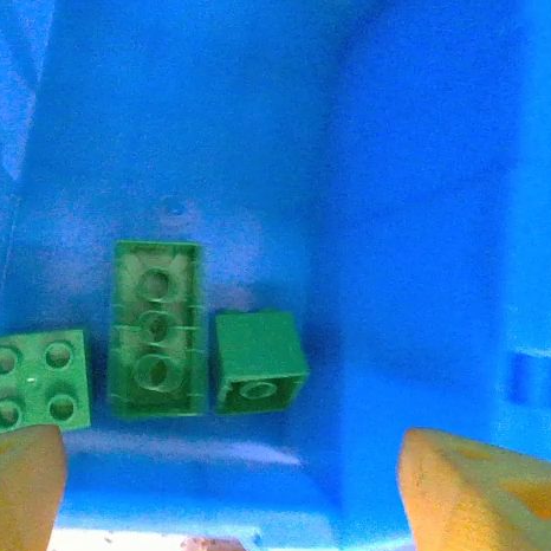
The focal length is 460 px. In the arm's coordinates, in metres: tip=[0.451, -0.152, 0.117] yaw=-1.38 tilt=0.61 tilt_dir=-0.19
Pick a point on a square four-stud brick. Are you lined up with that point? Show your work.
Square four-stud brick: pixel (37, 382)
Going straight down, the gripper lands at: (178, 395)
Offset right in the image ~ -0.047 m
Offset up in the image ~ 0.007 m
Image right, in the arm's axes = (cos(yaw), sin(yaw)) = (cos(-1.38), sin(-1.38)) = (0.190, -0.982)
Image up, in the arm's axes = (-sin(yaw), cos(yaw)) = (0.982, 0.190)
Move = offset right * image right + offset up * image up = -0.047 * (0.190, -0.982) + 0.007 * (0.982, 0.190) = (-0.002, 0.047) m
Target = tip + move = (0.451, -0.152) + (-0.002, 0.047) = (0.449, -0.105) m
Distance to move = sqrt((-0.002)**2 + 0.047**2) = 0.047 m
Lined up (within 0.02 m)? 0.047 >= 0.02, so no
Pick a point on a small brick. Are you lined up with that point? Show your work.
Small brick: pixel (259, 362)
Going straight down, the gripper lands at: (178, 395)
Offset right in the image ~ 0.030 m
Offset up in the image ~ 0.012 m
Image right, in the arm's axes = (cos(yaw), sin(yaw)) = (cos(-1.38), sin(-1.38)) = (0.190, -0.982)
Image up, in the arm's axes = (-sin(yaw), cos(yaw)) = (0.982, 0.190)
Move = offset right * image right + offset up * image up = 0.030 * (0.190, -0.982) + 0.012 * (0.982, 0.190) = (0.017, -0.027) m
Target = tip + move = (0.451, -0.152) + (0.017, -0.027) = (0.468, -0.179) m
Distance to move = sqrt(0.017**2 + (-0.027)**2) = 0.032 m
Lined up (within 0.02 m)? 0.032 >= 0.02, so no
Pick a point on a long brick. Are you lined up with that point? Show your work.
Long brick: pixel (157, 329)
Going straight down, the gripper lands at: (178, 395)
Offset right in the image ~ -0.008 m
Offset up in the image ~ 0.023 m
Image right, in the arm's axes = (cos(yaw), sin(yaw)) = (cos(-1.38), sin(-1.38)) = (0.190, -0.982)
Image up, in the arm's axes = (-sin(yaw), cos(yaw)) = (0.982, 0.190)
Move = offset right * image right + offset up * image up = -0.008 * (0.190, -0.982) + 0.023 * (0.982, 0.190) = (0.021, 0.012) m
Target = tip + move = (0.451, -0.152) + (0.021, 0.012) = (0.472, -0.140) m
Distance to move = sqrt(0.021**2 + 0.012**2) = 0.024 m
Lined up (within 0.02 m)? 0.024 >= 0.02, so no
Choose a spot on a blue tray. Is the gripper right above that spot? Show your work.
Blue tray: pixel (414, 237)
Going straight down, the gripper lands at: (178, 395)
Offset right in the image ~ 0.063 m
Offset up in the image ~ 0.052 m
Image right, in the arm's axes = (cos(yaw), sin(yaw)) = (cos(-1.38), sin(-1.38)) = (0.190, -0.982)
Image up, in the arm's axes = (-sin(yaw), cos(yaw)) = (0.982, 0.190)
Move = offset right * image right + offset up * image up = 0.063 * (0.190, -0.982) + 0.052 * (0.982, 0.190) = (0.063, -0.052) m
Target = tip + move = (0.451, -0.152) + (0.063, -0.052) = (0.514, -0.204) m
Distance to move = sqrt(0.063**2 + (-0.052)**2) = 0.082 m
Lined up (within 0.02 m)? 0.082 >= 0.02, so no
